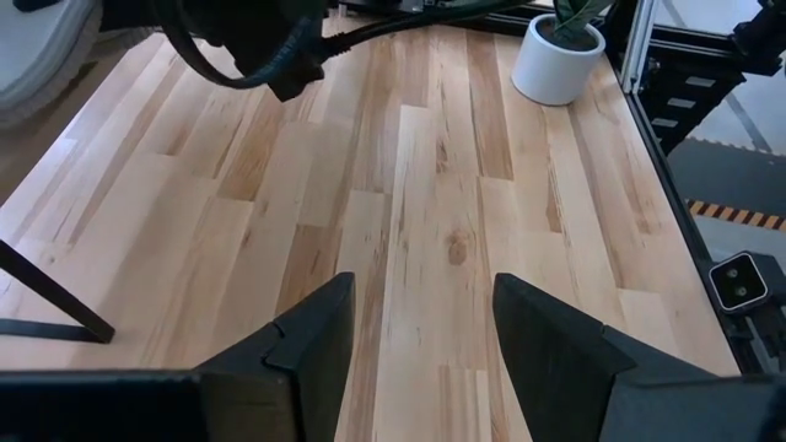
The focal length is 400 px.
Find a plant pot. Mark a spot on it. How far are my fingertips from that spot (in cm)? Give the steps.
Where the fingertips would meet: at (432, 294), depth ~ 11.0 cm
Plant pot: at (553, 69), depth ~ 48.7 cm
Forward = object depth - fingertip depth = 48.7 - 11.0 = 37.7 cm
Right of the fingertips ~ 18.4 cm
Down from the fingertips ~ -21.0 cm
Straight-line distance = sqrt(forward**2 + right**2 + down**2) = sqrt(37.7**2 + 18.4**2 + (-21.0)**2) = 46.9 cm
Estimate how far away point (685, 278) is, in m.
0.395
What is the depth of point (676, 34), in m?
0.645
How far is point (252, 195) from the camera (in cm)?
38.6
